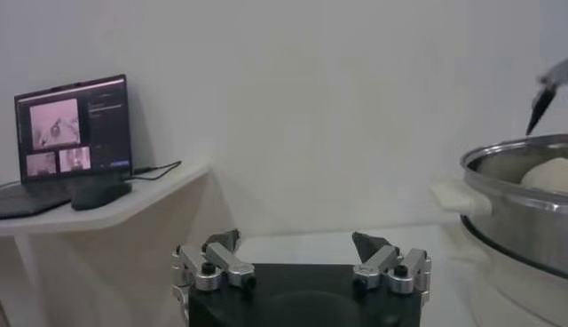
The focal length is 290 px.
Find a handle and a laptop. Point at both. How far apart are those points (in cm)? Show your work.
Handle: at (460, 200), depth ≈ 31.8 cm
Laptop: at (72, 117), depth ≈ 74.6 cm
Difference in the image plane ≈ 75.9 cm
Depth difference = 74.6 − 31.8 = 42.8 cm
Straight-line distance = √(difference in the image plane² + depth difference²) = √(75.9² + 42.8²) = 87.1 cm
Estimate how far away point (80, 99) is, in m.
0.741
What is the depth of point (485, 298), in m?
0.342
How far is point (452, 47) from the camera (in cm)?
60.1
